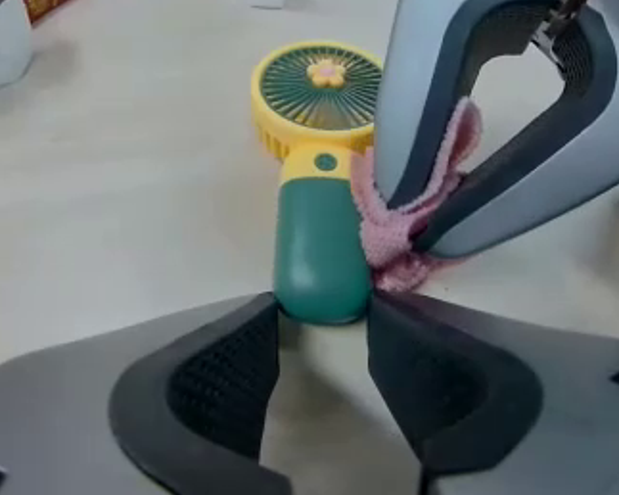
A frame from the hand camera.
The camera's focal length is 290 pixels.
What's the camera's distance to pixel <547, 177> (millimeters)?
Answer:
That's 68 millimeters.
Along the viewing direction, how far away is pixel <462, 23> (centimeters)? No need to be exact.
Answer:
Depth: 6 centimeters.
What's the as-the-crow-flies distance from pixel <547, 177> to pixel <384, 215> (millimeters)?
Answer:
Straight line: 52 millimeters.
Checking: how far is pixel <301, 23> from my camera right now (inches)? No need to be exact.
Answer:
Its depth is about 9 inches.
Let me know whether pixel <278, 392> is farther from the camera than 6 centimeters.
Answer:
yes
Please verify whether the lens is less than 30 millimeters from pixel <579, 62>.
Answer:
no
